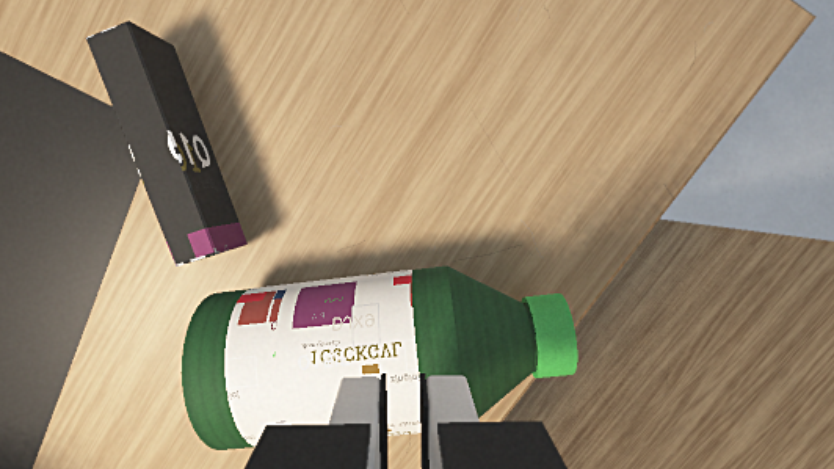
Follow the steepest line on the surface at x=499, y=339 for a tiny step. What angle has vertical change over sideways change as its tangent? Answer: Around 38 degrees
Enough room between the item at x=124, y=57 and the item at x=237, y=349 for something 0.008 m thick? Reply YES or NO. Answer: YES
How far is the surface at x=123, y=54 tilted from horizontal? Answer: Around 0 degrees
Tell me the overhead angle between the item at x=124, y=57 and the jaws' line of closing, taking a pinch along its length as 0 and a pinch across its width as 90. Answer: Around 73 degrees
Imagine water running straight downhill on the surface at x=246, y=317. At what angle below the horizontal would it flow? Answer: Around 52 degrees
